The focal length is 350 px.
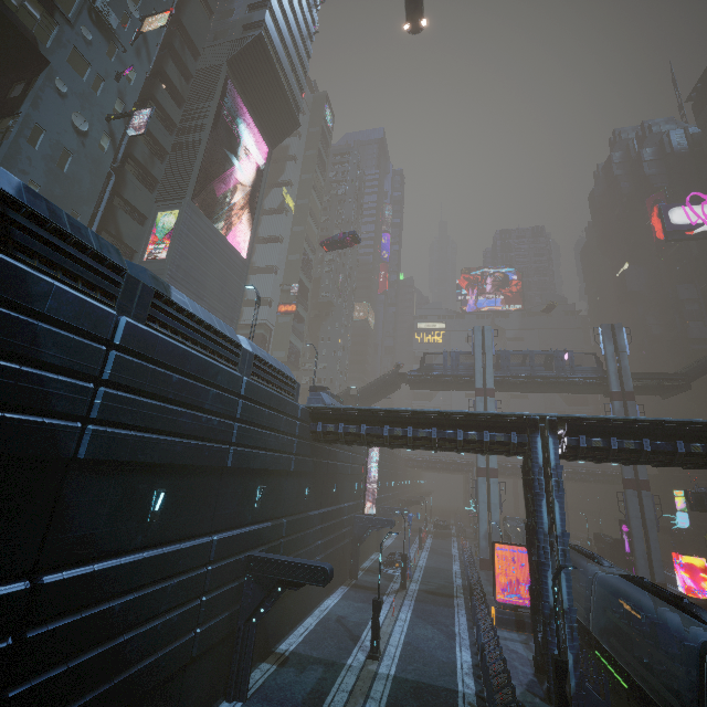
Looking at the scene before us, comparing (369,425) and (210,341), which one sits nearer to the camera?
(210,341)

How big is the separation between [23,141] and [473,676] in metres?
34.1

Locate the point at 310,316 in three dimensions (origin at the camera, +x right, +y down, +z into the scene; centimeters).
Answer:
(-937, -815, 7788)

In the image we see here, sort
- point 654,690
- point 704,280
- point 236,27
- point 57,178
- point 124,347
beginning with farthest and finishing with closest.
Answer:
point 704,280, point 236,27, point 57,178, point 654,690, point 124,347

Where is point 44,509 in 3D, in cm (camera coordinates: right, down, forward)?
(-661, 335, 757)

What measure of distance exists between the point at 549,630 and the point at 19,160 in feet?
110

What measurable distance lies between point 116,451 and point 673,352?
92.3m

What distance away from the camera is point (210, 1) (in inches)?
1352

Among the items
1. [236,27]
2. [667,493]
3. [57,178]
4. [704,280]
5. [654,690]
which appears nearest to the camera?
[654,690]

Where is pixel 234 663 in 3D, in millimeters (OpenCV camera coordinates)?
(-4554, 11882, 13555)

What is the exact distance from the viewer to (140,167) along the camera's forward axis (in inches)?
1062

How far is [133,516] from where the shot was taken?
9.69 metres

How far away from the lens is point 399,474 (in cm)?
5991

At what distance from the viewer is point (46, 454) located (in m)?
7.42

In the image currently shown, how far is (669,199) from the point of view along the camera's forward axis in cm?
7525

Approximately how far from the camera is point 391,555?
35.7 meters

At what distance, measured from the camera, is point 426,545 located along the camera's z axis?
156 ft

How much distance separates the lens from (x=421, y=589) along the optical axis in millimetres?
28609

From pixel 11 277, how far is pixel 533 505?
21.4 meters

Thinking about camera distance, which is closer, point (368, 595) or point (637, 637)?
point (637, 637)

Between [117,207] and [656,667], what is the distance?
127 ft

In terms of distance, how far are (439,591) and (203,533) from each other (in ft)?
78.2

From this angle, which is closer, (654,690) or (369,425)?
(654,690)
